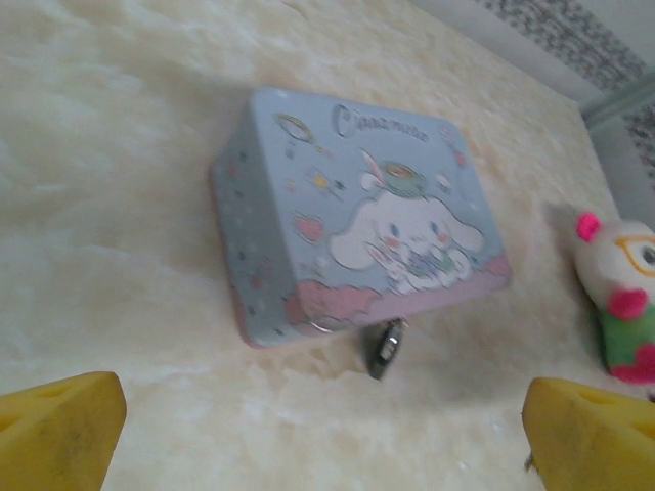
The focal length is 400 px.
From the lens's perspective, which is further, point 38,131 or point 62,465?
point 38,131

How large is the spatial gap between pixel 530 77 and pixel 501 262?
0.513 m

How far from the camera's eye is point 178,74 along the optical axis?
0.894 feet

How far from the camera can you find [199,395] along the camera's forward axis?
0.690 ft

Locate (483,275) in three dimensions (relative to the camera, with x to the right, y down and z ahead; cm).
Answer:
(10.4, 1.7, 25.6)

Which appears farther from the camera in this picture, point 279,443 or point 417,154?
point 417,154

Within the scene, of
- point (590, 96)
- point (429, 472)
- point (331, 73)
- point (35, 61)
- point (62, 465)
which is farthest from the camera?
point (590, 96)

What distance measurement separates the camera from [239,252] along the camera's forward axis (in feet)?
0.736

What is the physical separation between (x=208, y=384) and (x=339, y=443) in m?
0.090

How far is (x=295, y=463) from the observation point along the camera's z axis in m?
0.225

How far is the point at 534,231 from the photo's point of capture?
0.472 meters

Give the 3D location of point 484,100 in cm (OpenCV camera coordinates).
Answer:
(21.2, -19.2, 51.7)

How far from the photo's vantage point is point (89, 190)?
0.706 ft

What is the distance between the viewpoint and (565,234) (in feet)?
1.685

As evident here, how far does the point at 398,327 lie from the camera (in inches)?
9.51

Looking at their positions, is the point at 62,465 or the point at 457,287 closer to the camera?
the point at 62,465

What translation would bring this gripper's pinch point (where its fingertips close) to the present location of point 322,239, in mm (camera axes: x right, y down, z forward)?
(0, -39, 100)

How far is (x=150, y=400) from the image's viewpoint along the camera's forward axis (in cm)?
19.8

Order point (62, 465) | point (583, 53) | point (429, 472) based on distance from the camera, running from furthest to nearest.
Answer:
point (583, 53) > point (429, 472) > point (62, 465)

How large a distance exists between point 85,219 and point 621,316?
501 mm

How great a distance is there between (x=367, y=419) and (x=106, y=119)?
24.6cm

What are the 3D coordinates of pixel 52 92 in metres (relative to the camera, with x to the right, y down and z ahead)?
(-0.150, -0.087, 0.222)

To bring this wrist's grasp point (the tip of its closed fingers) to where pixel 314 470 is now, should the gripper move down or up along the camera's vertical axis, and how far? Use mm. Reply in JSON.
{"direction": "down", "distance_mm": 93}

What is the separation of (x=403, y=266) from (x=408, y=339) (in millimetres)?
107

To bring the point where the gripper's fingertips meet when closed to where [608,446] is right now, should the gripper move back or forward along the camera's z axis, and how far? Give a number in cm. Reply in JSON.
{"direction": "back", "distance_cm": 2.6}

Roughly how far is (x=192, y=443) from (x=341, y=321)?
100 millimetres

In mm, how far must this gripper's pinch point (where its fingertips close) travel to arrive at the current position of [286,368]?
155
